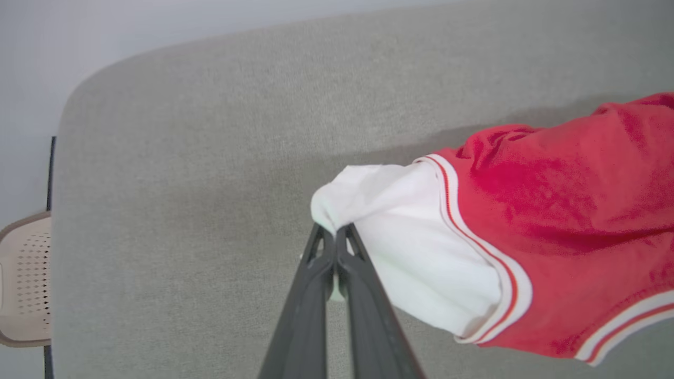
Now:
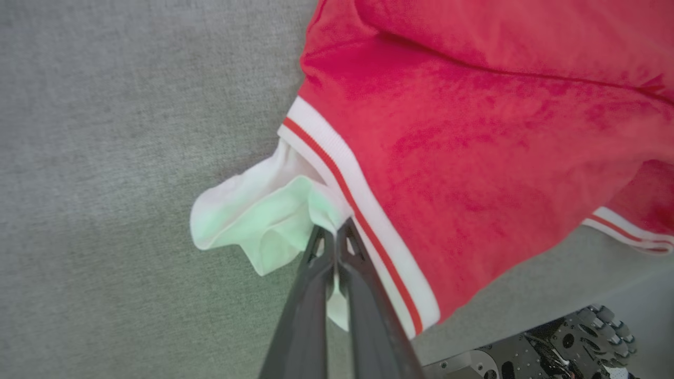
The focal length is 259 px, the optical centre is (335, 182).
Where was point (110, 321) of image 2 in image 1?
out of view
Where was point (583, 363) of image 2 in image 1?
out of view
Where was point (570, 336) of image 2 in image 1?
out of view
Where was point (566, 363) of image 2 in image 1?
out of view
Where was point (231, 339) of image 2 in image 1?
out of view
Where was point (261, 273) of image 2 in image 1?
out of view
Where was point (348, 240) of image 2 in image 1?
on the gripper
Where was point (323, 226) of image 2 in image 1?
on the gripper
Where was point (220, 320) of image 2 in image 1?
out of view
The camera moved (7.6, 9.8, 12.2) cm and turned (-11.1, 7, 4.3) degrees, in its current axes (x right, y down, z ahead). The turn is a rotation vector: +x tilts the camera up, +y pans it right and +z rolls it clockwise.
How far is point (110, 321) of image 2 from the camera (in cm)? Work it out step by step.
In image 1: out of view, so can't triangulate
Estimated depth ≈ 12.6 cm
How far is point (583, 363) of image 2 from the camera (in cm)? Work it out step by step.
In image 1: out of view, so can't triangulate
Estimated depth ≈ 42.0 cm
